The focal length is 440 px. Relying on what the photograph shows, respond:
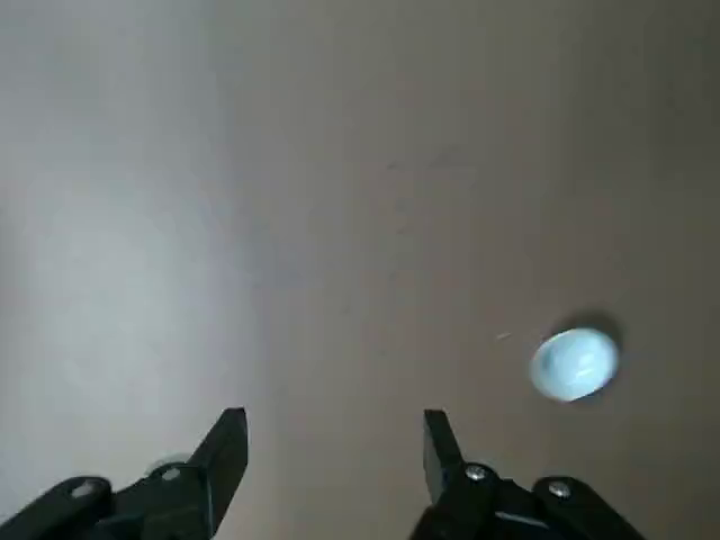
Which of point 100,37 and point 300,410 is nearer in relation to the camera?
point 100,37

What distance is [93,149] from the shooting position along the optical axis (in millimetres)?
361

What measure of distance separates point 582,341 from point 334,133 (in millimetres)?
275

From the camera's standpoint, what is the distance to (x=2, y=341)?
0.421m

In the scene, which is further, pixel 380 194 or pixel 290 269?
pixel 290 269

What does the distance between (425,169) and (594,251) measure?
6.27 inches

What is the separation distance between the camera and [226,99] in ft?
1.129

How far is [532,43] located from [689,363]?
0.313 meters

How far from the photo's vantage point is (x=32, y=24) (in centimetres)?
33.5

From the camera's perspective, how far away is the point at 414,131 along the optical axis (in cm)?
34.4

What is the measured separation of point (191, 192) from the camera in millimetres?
368

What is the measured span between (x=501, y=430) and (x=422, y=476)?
9.4 cm

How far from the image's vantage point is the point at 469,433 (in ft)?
1.393

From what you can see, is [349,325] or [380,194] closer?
[380,194]

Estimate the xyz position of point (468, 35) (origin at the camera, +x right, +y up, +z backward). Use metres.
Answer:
(0.080, 0.176, -0.322)

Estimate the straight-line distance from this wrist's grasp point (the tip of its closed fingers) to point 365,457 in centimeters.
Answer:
31.3

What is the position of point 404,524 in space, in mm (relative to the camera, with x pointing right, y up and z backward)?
(46, -270, -462)

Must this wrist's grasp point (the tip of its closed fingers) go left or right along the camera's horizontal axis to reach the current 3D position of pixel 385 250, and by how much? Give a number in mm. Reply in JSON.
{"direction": "right", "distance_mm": 29}

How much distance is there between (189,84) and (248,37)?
5.9 cm

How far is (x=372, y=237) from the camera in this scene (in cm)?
37.1

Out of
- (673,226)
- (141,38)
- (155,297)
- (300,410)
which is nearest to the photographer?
(141,38)

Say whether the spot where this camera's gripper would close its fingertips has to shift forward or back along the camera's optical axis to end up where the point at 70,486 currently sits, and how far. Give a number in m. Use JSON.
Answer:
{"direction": "back", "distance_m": 0.059}

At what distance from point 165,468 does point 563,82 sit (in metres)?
0.356

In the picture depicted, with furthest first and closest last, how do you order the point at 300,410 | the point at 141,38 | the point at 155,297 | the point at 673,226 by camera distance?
the point at 300,410 > the point at 155,297 > the point at 673,226 > the point at 141,38

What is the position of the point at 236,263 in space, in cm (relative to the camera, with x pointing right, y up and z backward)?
(-11.0, 0.7, -38.4)

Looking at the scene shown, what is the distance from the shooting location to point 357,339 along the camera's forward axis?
15.75 inches

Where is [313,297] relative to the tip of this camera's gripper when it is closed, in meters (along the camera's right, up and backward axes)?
(-0.034, 0.032, -0.234)
